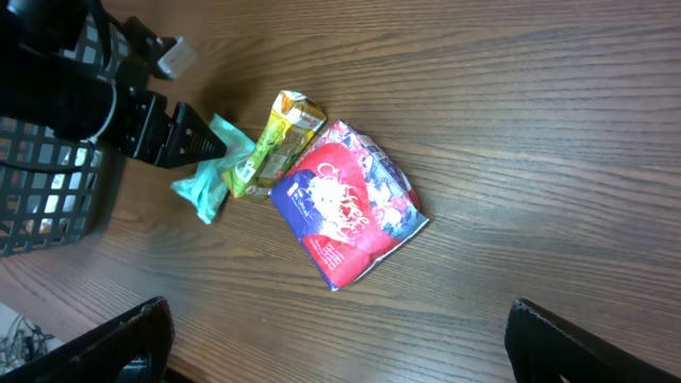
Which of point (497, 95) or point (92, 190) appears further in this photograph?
point (92, 190)

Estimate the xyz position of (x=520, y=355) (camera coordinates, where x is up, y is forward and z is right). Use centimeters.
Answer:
(-4.2, 8.7, 4.7)

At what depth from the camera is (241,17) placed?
0.488 m

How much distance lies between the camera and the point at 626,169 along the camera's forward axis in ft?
0.950

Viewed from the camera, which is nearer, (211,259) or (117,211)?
(211,259)

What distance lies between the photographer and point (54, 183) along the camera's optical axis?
1.626ft

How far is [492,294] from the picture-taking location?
0.327 m

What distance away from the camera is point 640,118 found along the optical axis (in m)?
0.288

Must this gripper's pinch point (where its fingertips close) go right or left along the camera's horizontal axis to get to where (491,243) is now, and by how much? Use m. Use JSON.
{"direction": "right", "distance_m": 0.148}

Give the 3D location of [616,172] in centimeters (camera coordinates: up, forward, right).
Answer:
(1.4, 29.2, 23.9)

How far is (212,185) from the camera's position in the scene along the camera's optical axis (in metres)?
0.447

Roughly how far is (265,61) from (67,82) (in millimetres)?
240

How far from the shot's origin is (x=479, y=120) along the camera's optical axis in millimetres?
342

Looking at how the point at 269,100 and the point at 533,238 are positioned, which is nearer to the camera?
the point at 533,238

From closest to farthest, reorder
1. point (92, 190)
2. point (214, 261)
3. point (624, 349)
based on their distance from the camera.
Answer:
point (624, 349), point (214, 261), point (92, 190)

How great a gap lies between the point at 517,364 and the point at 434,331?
282mm

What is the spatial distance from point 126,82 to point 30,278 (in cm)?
61.8

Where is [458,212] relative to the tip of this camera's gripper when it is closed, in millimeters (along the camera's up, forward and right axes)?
(12, 251, 121)

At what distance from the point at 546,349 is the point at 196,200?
447 millimetres

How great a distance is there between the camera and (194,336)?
19.23 inches

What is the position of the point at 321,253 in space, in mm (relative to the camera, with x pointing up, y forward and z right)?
(-64, 345, -15)

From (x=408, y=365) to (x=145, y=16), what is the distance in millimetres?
663

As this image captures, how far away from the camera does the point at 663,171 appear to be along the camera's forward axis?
27.9 cm

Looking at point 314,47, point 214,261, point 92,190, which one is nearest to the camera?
point 314,47

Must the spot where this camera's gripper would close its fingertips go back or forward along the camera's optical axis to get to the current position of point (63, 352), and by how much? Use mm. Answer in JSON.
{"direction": "back", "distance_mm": 31}

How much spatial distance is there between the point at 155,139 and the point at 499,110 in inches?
13.00

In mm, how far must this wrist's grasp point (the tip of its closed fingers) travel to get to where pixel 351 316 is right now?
313
